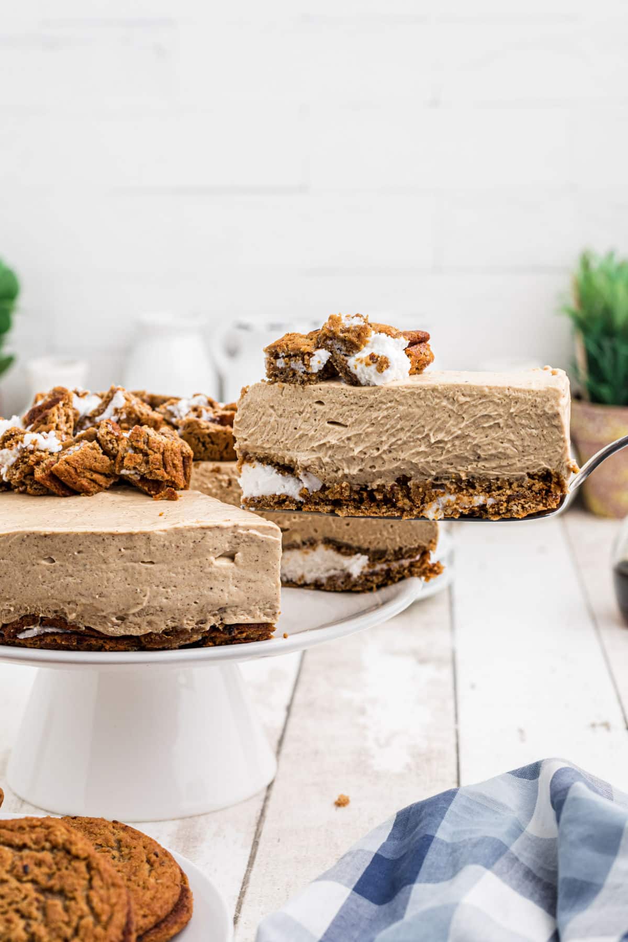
For this image, determine the depth of the cookie piece on top at [349, 353].
A. 0.141 meters
B. 0.264 meters
C. 0.493 meters
D. 0.076 meters
C
Would you say the slice of cheesecake at [408, 446] or the white ceramic jug at [170, 357] is farther from the camera?
A. the slice of cheesecake
B. the white ceramic jug
B
Give me the range from the camera to the cookie crust layer at [426, 496].
A. 1.079 meters
B. 0.108 meters
C. 0.501 meters
D. 0.232 meters
C
Estimate depth: the spot at [143, 738].
A. 0.268 meters
B. 0.520 meters
B
